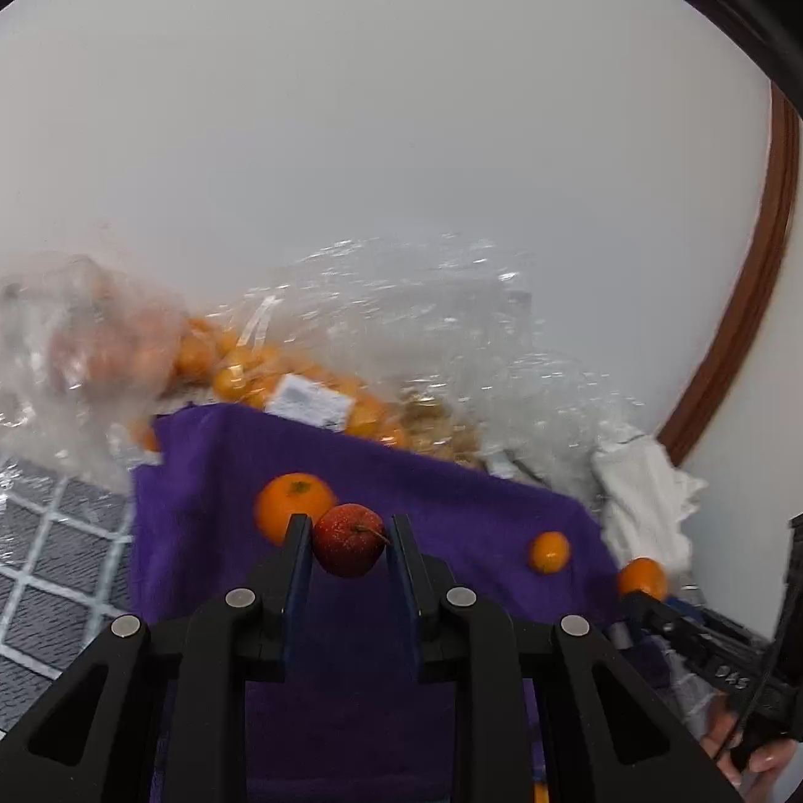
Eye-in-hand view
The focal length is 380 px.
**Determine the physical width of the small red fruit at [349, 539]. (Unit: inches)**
0.9 inches

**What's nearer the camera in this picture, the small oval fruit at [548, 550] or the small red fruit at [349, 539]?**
the small red fruit

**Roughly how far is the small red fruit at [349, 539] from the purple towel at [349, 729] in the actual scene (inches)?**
3.9 inches

